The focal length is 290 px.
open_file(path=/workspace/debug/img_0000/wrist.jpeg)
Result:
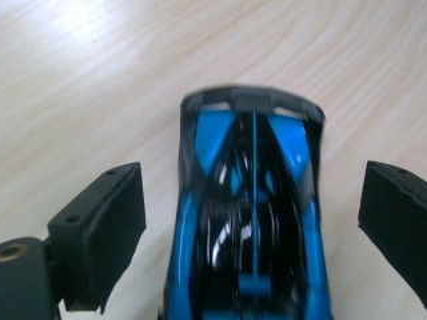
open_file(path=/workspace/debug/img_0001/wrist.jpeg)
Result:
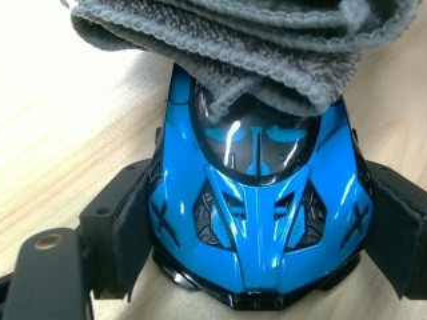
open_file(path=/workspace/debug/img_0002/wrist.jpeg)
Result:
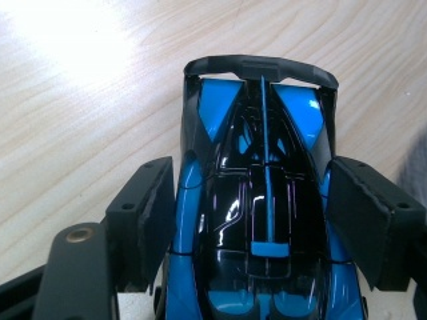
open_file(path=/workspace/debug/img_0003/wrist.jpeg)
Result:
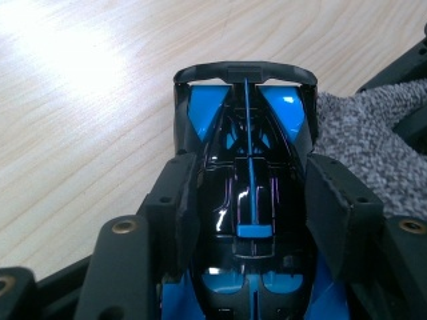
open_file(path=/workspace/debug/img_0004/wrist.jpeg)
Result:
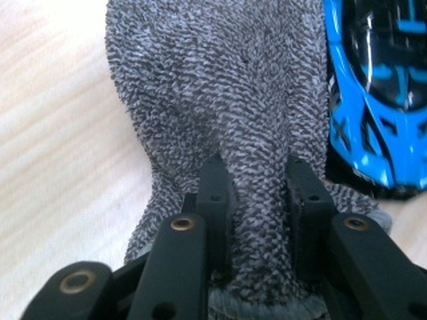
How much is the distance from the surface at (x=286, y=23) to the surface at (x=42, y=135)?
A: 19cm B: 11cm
B
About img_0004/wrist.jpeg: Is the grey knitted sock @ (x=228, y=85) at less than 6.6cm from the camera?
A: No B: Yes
A
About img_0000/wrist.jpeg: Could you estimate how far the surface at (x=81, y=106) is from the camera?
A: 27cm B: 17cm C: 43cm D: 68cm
B
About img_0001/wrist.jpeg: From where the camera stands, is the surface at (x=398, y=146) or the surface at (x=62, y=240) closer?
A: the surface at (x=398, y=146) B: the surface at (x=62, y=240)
B
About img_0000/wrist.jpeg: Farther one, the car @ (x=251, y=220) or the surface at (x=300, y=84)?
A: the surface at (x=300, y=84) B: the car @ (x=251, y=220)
A
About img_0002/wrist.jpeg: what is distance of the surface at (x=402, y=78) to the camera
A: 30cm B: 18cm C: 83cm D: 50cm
B
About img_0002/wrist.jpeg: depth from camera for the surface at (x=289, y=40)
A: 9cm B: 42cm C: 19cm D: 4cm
C
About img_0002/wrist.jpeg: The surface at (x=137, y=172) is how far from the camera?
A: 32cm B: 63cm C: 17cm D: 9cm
D
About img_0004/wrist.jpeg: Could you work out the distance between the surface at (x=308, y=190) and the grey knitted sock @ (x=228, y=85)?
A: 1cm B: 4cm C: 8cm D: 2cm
B
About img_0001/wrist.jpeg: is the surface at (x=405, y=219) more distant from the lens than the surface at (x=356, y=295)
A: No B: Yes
A
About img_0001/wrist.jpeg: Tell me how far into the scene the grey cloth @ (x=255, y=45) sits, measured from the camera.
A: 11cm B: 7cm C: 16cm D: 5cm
B
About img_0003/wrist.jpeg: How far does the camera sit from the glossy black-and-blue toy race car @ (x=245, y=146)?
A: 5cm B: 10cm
B
